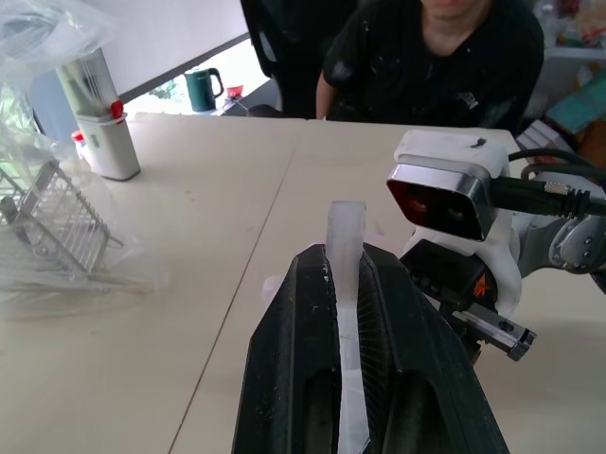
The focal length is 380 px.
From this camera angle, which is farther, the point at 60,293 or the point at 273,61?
the point at 273,61

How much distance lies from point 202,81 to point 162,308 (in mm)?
1374

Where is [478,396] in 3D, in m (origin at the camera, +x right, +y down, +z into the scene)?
(0.028, 0.027, 0.059)

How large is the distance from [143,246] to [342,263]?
40.6 centimetres

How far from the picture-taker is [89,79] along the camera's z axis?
0.49m

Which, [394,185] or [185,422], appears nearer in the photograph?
[394,185]

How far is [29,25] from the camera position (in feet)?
0.91

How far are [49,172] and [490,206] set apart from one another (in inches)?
13.37

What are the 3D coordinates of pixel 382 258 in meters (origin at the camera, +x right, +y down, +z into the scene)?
(0.018, 0.007, 0.086)

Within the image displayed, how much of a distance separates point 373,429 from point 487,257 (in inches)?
5.90

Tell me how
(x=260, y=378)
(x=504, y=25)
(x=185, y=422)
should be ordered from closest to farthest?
(x=260, y=378), (x=185, y=422), (x=504, y=25)

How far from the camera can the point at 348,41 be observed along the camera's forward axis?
90.8cm

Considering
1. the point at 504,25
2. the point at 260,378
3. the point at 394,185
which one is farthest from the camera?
the point at 504,25

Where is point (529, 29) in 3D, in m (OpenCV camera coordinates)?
(0.505, -0.447, 0.826)

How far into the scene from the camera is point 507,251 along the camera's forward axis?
19.2 centimetres

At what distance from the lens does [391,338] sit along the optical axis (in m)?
0.06

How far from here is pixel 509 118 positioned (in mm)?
892

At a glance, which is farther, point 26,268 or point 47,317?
point 47,317

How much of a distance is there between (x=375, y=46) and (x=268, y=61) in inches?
15.18

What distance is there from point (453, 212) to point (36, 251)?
1.078ft

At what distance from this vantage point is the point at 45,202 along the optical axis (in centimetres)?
31.3

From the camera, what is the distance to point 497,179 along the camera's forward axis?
0.15 meters

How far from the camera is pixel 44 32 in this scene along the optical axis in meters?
0.28
